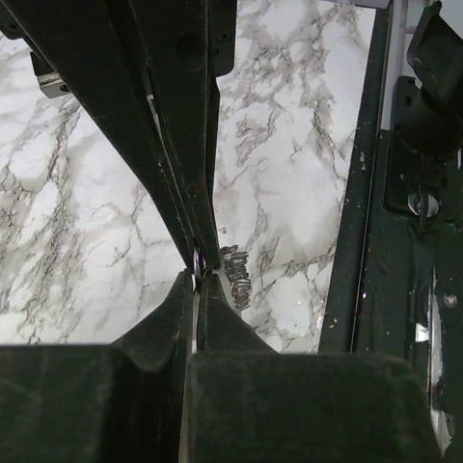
[request] How distant is the black mounting rail at (408, 240) from the gripper fingertips? Use metres. Round it. Reply in plain English.
[reply] Straight-line range from the fingertips to the black mounting rail at (408, 240): 0.29 metres.
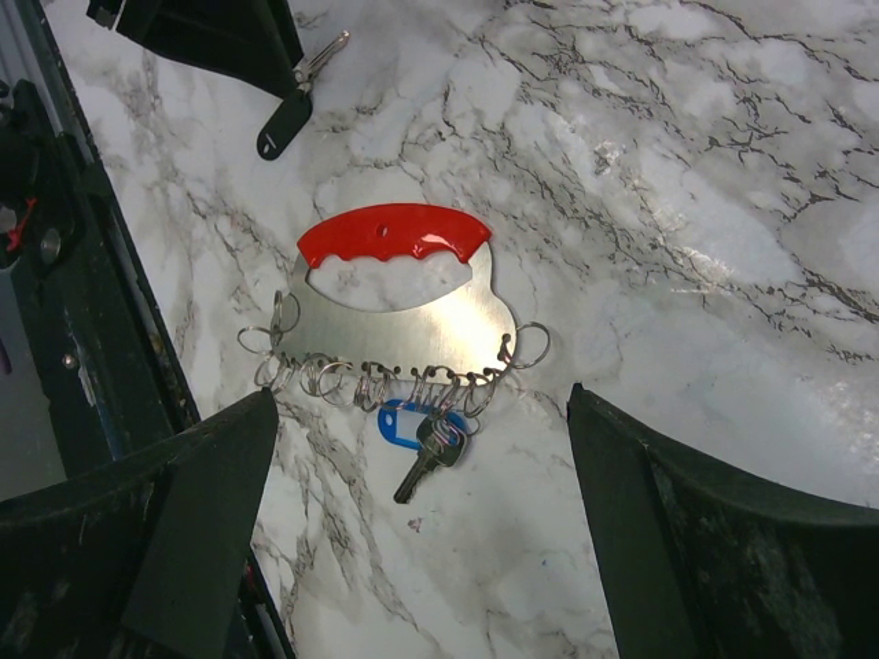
[request] How distant is the blue-tagged key at (423, 445) from the gripper fingertips? Use metres. Round it. Reply in plain English.
[reply] Straight-line range from the fingertips to the blue-tagged key at (423, 445): 0.11 metres.
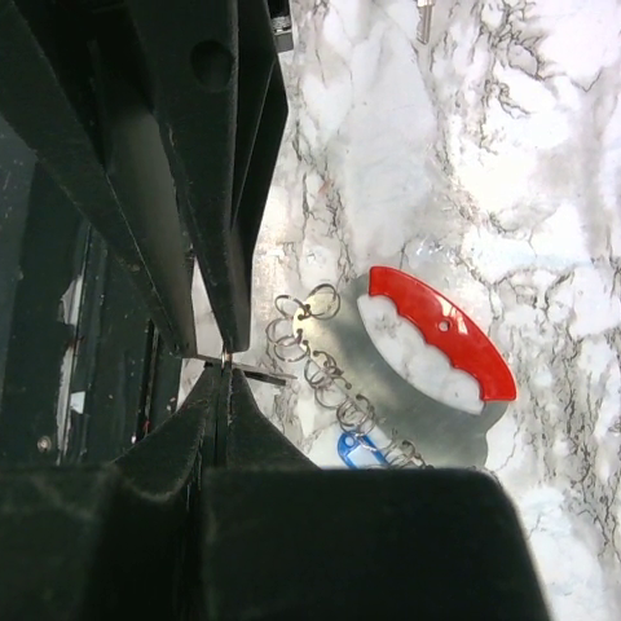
[request] How distant is the blue-tagged key at (353, 449) from the gripper fingertips? Use metres. Round it. Reply in plain English.
[reply] Straight-line range from the fingertips to the blue-tagged key at (353, 449): 0.21 metres.
